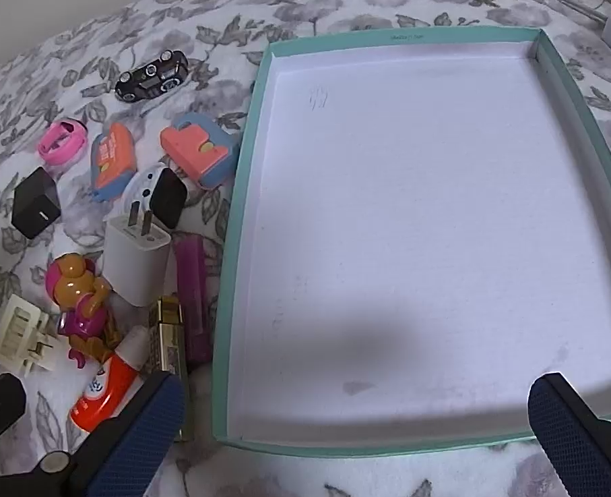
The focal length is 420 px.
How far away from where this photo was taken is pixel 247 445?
17.5 cm

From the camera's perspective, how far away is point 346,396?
0.201m

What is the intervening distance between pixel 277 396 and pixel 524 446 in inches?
5.12

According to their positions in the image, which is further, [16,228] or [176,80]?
[176,80]

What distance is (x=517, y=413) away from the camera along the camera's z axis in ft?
0.574

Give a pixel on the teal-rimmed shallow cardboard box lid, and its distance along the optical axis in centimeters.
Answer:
(239, 209), 24.3 centimeters

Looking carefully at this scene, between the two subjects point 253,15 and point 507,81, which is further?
point 253,15

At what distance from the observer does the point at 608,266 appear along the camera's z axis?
0.644 ft

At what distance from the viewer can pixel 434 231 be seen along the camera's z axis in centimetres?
23.3

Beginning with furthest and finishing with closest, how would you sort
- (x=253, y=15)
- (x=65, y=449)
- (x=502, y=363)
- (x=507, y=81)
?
(x=253, y=15)
(x=507, y=81)
(x=65, y=449)
(x=502, y=363)

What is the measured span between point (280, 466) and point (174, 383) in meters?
0.118

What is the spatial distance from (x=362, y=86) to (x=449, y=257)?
0.160 m

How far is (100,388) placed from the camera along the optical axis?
21.2 centimetres

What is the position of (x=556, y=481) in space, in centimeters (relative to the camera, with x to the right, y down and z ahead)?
(12.0, 11.6, 15.3)

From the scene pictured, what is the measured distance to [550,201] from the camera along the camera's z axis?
225 mm

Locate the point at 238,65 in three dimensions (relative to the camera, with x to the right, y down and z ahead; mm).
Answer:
(-66, -170, 359)

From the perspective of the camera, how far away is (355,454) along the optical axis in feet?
0.553

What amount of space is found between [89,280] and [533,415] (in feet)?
0.847
